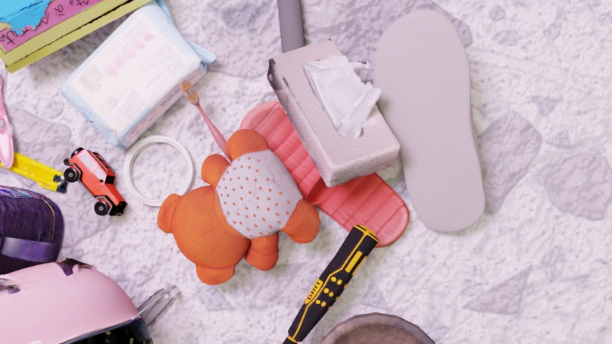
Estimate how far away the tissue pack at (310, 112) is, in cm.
82.4
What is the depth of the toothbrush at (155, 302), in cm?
82.2
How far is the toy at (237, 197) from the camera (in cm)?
84.9
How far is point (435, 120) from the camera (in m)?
0.81
